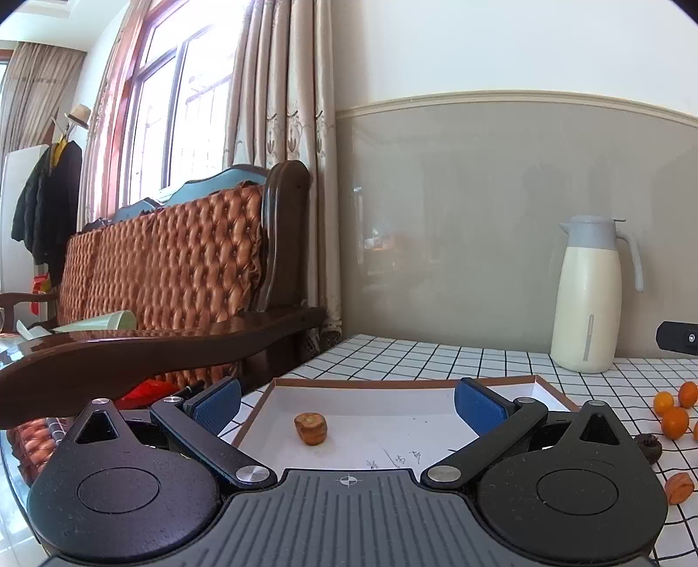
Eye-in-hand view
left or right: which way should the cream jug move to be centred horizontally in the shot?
Left.

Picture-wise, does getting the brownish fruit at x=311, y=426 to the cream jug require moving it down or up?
Up.

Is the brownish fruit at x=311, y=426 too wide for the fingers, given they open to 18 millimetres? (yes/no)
Yes.

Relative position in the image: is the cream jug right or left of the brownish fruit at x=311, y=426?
Right.

